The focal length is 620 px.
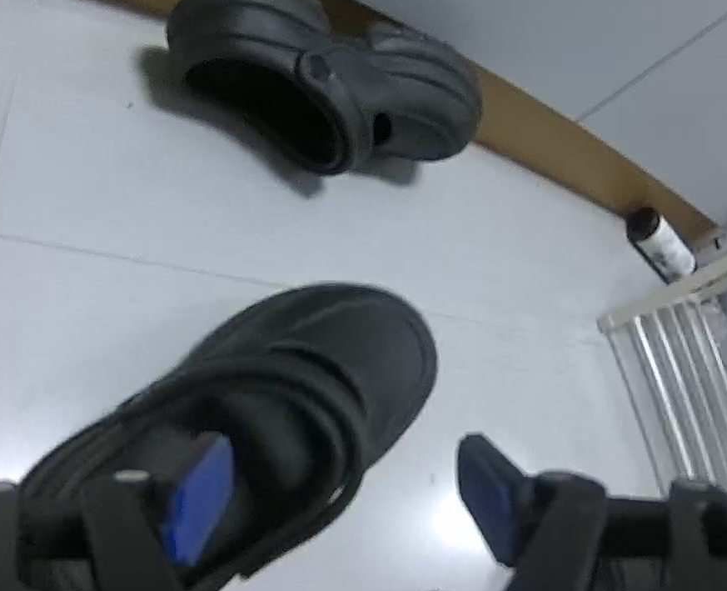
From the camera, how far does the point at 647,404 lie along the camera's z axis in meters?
0.657

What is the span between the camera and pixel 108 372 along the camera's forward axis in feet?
0.987

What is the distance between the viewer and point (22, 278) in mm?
290

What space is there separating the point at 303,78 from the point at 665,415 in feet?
1.878

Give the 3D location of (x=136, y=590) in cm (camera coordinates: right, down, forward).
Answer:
(-2.7, 3.6, 6.5)

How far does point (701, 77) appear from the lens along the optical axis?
0.548 meters

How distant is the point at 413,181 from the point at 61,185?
310 mm

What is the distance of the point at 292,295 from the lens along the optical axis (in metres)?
0.341

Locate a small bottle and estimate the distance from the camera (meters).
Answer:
(662, 243), 0.790 meters

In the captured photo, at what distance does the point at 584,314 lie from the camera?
25.20 inches

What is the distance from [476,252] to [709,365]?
47.7cm

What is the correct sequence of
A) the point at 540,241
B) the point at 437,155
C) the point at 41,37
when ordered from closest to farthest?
the point at 41,37 < the point at 437,155 < the point at 540,241

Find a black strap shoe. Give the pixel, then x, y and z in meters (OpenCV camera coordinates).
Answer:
(283,381), at (-0.033, 0.036, 0.254)

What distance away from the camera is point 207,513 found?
11.4 cm

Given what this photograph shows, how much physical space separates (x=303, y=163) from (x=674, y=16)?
0.368 meters

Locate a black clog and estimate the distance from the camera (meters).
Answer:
(333, 81), 0.385 meters

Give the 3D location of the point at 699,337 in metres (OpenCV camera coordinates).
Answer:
(0.478, 0.058, 0.780)

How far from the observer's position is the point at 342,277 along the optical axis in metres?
0.437

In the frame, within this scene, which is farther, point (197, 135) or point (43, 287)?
point (197, 135)

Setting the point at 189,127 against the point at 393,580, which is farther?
the point at 189,127
